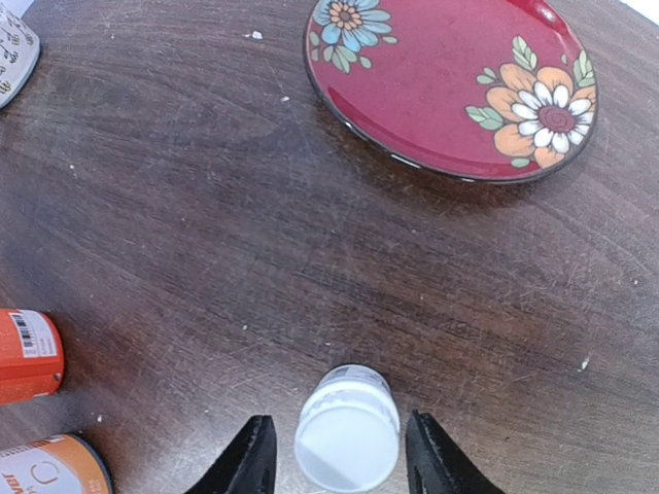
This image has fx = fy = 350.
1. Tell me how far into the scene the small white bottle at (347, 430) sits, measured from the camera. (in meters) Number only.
0.084
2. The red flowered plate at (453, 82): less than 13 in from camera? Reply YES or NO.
YES
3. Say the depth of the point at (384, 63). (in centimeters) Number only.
16.1
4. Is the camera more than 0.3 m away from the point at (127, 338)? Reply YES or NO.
NO
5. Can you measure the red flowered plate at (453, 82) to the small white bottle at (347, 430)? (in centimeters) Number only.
16.0
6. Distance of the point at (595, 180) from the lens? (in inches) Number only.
5.8
